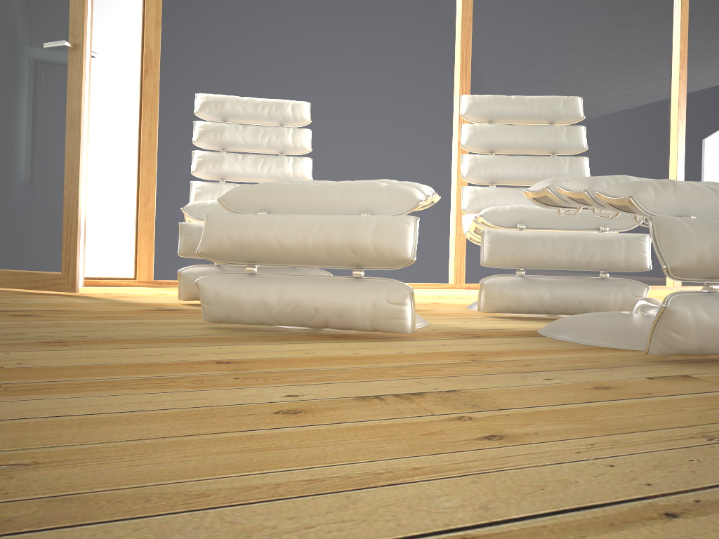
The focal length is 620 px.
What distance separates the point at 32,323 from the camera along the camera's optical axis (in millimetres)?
1596

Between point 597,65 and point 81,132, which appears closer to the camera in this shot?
point 81,132

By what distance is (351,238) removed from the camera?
4.86 feet

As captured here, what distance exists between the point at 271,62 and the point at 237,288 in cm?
226

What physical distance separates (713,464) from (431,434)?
0.29 metres

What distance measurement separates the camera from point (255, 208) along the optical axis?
1.68 m

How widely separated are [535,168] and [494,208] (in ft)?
2.14

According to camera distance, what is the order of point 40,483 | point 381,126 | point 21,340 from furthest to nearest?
point 381,126 → point 21,340 → point 40,483

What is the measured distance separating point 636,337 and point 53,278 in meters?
2.18

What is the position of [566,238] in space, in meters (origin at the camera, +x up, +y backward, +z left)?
(0.04, -2.08, -0.69)

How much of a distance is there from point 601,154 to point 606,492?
13.8ft

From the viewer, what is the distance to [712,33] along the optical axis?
479cm

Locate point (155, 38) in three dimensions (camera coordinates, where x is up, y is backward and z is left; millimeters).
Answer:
(1105, -3234, 1060)

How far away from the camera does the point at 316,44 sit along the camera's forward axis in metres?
3.59

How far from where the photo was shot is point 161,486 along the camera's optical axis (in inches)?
20.9

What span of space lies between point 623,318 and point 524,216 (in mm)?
662

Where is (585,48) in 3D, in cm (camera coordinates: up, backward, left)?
(141, -433, -157)

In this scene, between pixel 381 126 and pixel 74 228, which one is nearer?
pixel 74 228

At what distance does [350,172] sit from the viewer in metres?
3.67

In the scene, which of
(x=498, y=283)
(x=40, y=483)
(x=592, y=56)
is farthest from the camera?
(x=592, y=56)

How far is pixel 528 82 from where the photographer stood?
163 inches

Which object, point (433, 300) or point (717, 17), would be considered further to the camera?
point (717, 17)

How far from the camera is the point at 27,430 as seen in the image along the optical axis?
2.23 ft
